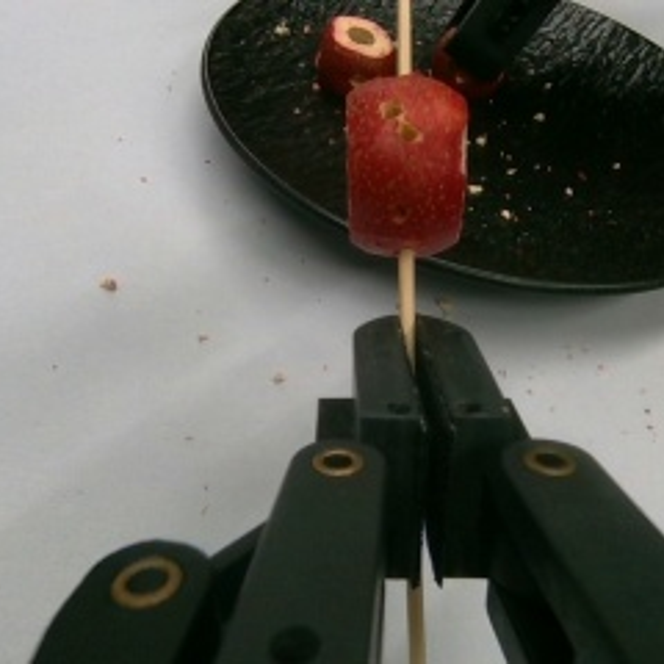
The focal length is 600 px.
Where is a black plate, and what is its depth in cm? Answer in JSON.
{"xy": [618, 170], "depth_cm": 22.4}
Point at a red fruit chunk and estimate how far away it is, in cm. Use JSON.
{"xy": [405, 109], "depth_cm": 9.2}
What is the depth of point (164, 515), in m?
0.132
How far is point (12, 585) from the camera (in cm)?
12.0
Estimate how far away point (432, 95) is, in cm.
9.3
